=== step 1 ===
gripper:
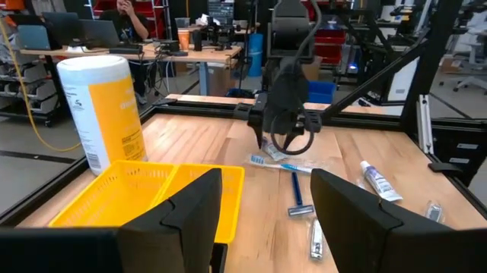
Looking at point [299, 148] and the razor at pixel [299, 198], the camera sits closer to the razor at pixel [299, 198].
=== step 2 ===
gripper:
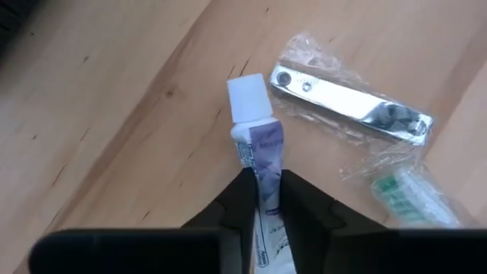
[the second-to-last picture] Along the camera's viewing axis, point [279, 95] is 40 cm out.
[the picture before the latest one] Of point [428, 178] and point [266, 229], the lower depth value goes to point [266, 229].
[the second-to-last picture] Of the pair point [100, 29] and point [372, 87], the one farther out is point [100, 29].
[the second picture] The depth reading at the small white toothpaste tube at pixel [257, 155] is 10 cm.
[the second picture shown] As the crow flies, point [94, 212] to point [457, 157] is 19 cm.
